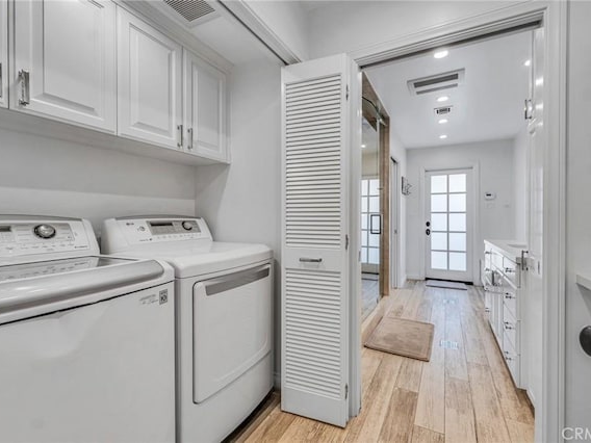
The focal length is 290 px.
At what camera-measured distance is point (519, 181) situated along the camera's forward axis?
431 centimetres

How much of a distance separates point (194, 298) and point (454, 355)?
2.31 m

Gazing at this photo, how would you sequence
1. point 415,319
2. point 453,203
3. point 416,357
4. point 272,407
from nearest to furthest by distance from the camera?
point 272,407
point 416,357
point 415,319
point 453,203

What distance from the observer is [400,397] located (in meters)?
1.91

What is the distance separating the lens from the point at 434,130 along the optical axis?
4395 mm

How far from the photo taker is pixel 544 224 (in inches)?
50.3

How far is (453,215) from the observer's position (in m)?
5.24

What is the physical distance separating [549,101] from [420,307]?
3069 millimetres

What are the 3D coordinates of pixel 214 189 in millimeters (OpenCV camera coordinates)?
(-601, -237, 2197)

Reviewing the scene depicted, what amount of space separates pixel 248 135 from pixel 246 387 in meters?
1.60

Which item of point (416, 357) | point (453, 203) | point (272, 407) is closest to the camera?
point (272, 407)

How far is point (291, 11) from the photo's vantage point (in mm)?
1657

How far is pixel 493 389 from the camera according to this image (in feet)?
6.52

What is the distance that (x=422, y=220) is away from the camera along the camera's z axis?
544 centimetres

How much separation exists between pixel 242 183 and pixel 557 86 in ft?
5.75

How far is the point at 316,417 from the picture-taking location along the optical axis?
1690mm

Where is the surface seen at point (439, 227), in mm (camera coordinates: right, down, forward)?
(2677, 106, 5369)

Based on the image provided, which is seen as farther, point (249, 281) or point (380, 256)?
point (380, 256)

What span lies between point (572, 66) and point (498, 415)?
189cm

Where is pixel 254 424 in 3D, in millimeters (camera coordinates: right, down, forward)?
(-234, 1167, 1680)

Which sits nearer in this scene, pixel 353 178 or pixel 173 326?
pixel 173 326

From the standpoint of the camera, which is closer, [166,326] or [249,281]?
[166,326]

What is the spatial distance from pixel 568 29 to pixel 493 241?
238 centimetres
